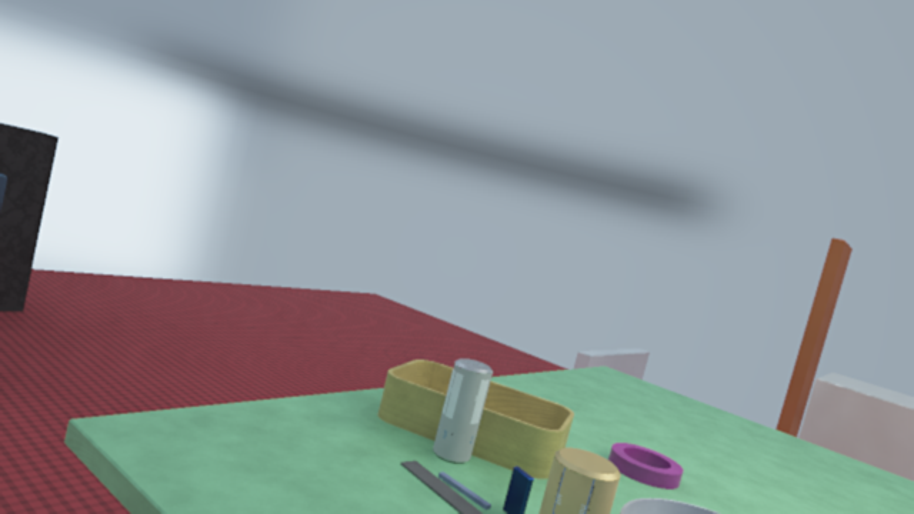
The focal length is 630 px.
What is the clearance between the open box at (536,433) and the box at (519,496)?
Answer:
12.3 centimeters.
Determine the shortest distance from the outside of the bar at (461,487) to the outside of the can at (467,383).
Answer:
4.4 centimeters.
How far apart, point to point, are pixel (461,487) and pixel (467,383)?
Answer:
13.3 centimeters.
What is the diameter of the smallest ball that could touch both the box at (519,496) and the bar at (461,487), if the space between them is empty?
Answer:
1.5 centimeters.
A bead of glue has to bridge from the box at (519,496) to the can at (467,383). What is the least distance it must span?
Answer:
11.3 centimeters.
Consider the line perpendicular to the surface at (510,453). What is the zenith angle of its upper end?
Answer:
90°.
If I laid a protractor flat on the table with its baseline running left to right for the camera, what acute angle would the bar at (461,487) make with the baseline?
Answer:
45°.
